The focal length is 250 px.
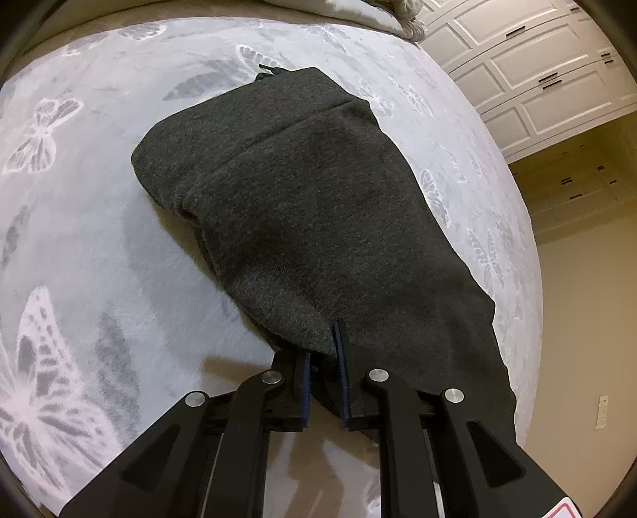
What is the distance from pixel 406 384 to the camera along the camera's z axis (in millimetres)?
70

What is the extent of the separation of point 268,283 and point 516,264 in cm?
63.2

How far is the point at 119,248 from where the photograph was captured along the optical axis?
0.08 meters

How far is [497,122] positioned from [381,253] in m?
2.13

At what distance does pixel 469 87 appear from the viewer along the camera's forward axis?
1.25m

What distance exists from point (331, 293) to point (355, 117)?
0.11 m

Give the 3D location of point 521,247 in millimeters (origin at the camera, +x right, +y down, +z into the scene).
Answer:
(634, -65, 583)

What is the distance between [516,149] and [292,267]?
88.40 inches

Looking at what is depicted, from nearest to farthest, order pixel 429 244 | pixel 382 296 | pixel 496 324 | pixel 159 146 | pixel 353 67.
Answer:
pixel 159 146 < pixel 382 296 < pixel 429 244 < pixel 353 67 < pixel 496 324

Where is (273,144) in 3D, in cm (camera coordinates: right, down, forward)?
(-2.0, -5.2, 9.5)

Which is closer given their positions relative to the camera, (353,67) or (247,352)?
(247,352)

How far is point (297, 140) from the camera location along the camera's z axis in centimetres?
10.1

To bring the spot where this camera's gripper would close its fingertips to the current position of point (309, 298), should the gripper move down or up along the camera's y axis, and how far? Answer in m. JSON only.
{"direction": "up", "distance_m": 0.021}

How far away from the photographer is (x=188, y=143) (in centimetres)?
8.2

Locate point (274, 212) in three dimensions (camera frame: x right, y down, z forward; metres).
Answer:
(-0.019, -0.022, 0.097)

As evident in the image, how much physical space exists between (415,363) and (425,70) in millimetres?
870

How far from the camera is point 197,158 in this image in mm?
82

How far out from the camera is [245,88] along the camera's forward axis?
101mm

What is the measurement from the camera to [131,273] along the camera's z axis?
0.08 meters

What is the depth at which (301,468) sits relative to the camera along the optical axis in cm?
10.2

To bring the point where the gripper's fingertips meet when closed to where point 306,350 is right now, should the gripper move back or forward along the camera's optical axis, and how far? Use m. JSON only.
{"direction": "back", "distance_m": 0.035}

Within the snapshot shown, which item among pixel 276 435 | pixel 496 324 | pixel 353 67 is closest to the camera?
pixel 276 435

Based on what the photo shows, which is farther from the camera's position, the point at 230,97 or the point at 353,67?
the point at 353,67

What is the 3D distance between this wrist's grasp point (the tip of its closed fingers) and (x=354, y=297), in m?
0.03

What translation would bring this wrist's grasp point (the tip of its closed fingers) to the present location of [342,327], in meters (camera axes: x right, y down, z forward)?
(0.010, -0.009, -0.026)

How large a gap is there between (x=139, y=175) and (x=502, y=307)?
18.90 inches

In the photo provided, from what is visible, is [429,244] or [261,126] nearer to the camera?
[261,126]
